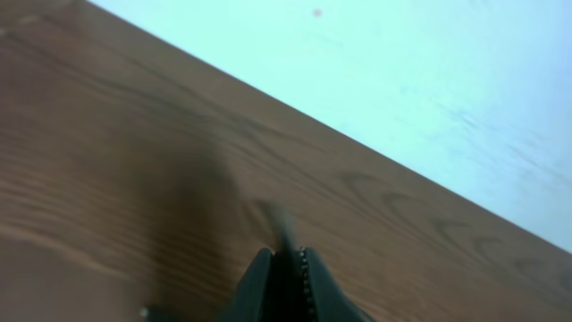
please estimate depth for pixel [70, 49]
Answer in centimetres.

39.9 cm

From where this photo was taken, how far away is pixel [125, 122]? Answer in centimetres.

37.5 cm

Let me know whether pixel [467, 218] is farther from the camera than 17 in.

Yes

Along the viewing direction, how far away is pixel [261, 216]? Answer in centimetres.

38.4 cm

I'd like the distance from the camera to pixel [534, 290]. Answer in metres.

0.544 m

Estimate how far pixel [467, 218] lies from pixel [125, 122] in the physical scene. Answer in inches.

24.7 in

